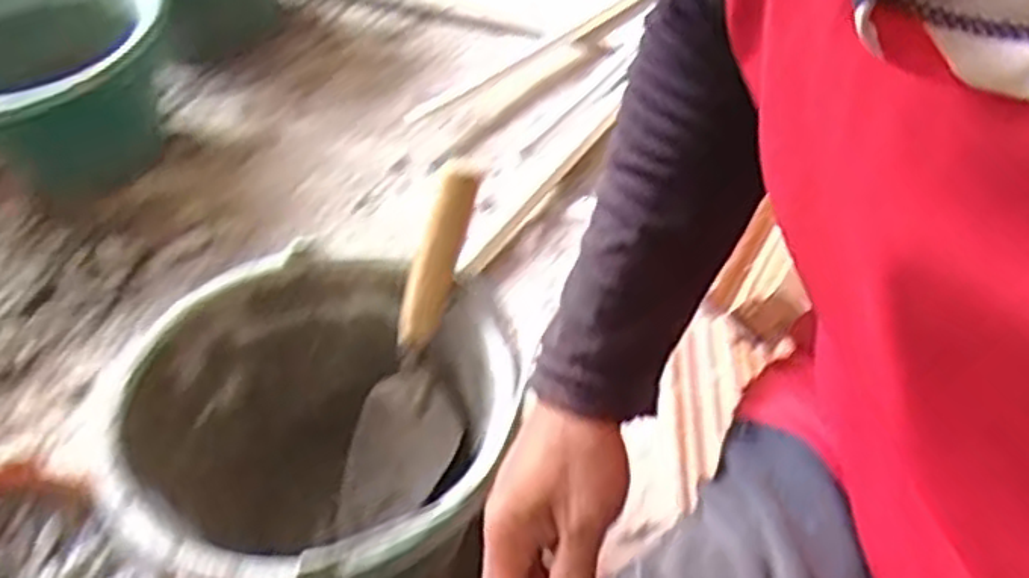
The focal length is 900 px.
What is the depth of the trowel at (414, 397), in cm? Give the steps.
Endpoints: (473, 162), (349, 536)
True span ≈ 28.2 cm
Apparent span = √((473 − 349)² + (536 − 162)²) = 394 px
Distance = focal length × true span ÷ apparent span = 900 × 28.2 ÷ 394 = 64.4 cm
